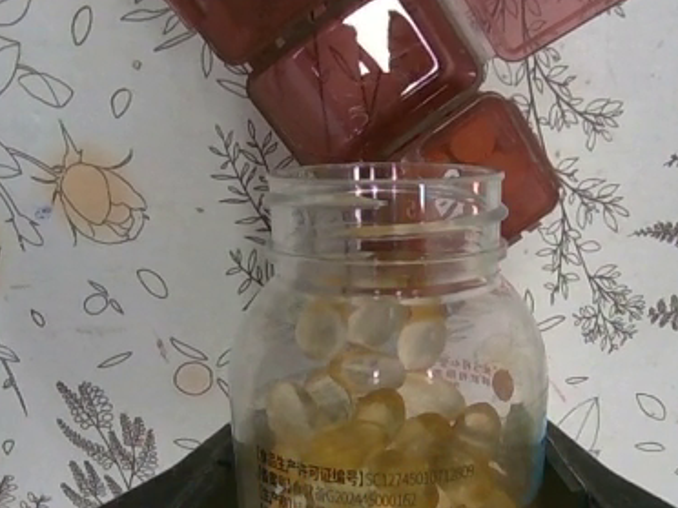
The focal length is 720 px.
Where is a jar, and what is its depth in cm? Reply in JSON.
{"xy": [389, 381], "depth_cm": 9.9}
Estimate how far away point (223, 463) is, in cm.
11.1
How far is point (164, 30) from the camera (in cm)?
14.1
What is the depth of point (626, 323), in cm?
18.3
